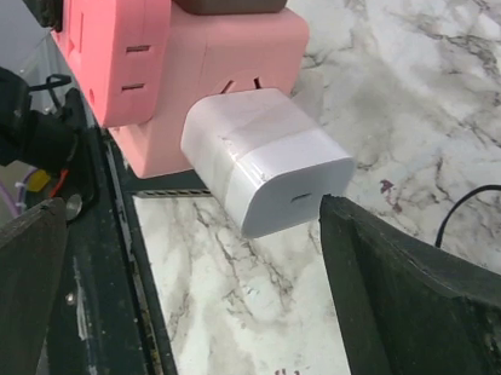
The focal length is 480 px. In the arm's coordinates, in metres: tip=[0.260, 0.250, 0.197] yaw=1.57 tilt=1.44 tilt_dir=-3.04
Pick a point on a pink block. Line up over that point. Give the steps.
Pink block: at (111, 39)
Where the gripper would land: (404, 304)
Error right in the picture ≈ 0.012 m (measured parallel to the ground, though from here the point appears left of the landing spot)
Error up in the picture ≈ 0.028 m
Picture right, in the arm's axes = (cos(yaw), sin(yaw)) = (cos(1.57), sin(1.57)) = (0.001, 1.000)
Picture up, in the arm's axes = (-sin(yaw), cos(yaw)) = (-1.000, 0.001)
Move = error right × picture right + error up × picture up = 0.012 × (0.001, 1.000) + 0.028 × (-1.000, 0.001) = (-0.028, 0.012) m
Goal = tip + move = (0.260, 0.250) + (-0.028, 0.012) = (0.232, 0.262) m
Distance to move = √((-0.028)² + 0.012²) = 0.030 m
Lined up already (within 0.02 m)? 0.030 ≥ 0.02, so no
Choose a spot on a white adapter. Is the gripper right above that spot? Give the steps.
White adapter: at (268, 162)
Where the gripper would land: (404, 304)
Error right in the picture ≈ 0.029 m (measured parallel to the ground, though from here the point appears left of the landing spot)
Error up in the picture ≈ 0.005 m
Picture right, in the arm's axes = (cos(yaw), sin(yaw)) = (cos(1.57), sin(1.57)) = (0.001, 1.000)
Picture up, in the arm's axes = (-sin(yaw), cos(yaw)) = (-1.000, 0.001)
Move = error right × picture right + error up × picture up = 0.029 × (0.001, 1.000) + 0.005 × (-1.000, 0.001) = (-0.005, 0.029) m
Goal = tip + move = (0.260, 0.250) + (-0.005, 0.029) = (0.255, 0.279) m
Distance to move = √((-0.005)² + 0.029²) = 0.029 m
Lined up (within 0.02 m)? 0.029 ≥ 0.02, so no
